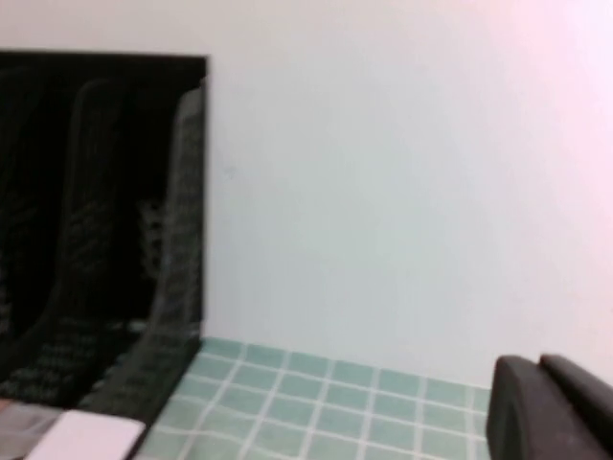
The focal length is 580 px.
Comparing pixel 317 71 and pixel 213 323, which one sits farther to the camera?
pixel 213 323

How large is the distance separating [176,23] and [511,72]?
0.973 feet

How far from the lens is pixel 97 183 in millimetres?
558

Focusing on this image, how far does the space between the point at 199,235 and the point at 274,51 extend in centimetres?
18.9

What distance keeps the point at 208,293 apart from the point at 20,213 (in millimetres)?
202

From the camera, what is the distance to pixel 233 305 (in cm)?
61.9

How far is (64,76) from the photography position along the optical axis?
1.762 feet

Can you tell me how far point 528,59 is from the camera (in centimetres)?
47.8

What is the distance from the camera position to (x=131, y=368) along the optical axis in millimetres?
427

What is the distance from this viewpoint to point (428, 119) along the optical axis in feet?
1.68

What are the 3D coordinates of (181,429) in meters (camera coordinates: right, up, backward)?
(-0.100, -0.164, -0.496)

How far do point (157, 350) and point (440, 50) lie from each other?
34.4cm

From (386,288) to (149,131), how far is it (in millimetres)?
275

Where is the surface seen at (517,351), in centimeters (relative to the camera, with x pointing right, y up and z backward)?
(21.6, -11.3, -57.7)

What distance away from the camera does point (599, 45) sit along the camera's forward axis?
46.3cm

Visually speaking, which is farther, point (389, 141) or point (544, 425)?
point (389, 141)

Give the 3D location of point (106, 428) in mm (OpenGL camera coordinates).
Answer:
(-109, -109, -331)

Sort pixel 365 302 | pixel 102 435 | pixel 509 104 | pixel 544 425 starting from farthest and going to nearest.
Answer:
pixel 365 302 → pixel 509 104 → pixel 102 435 → pixel 544 425

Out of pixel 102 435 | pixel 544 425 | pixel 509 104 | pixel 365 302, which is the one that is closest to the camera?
pixel 544 425

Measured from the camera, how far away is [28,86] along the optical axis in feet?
1.76

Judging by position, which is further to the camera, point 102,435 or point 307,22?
point 307,22

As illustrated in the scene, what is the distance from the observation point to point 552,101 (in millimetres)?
486

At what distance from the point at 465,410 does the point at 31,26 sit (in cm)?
55.8
